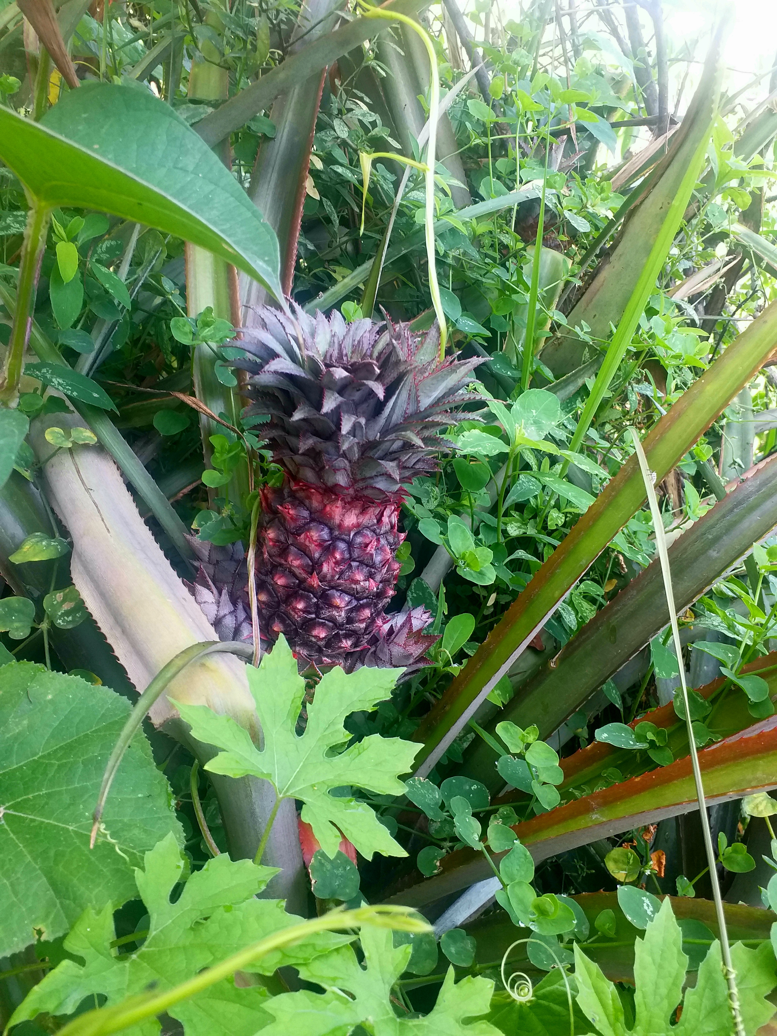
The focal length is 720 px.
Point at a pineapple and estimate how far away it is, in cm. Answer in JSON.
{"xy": [341, 473], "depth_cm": 44.2}
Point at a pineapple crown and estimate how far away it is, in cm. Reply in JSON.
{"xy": [351, 398], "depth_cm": 43.0}
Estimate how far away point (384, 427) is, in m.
0.441
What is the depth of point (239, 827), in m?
0.353
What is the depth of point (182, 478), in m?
0.516
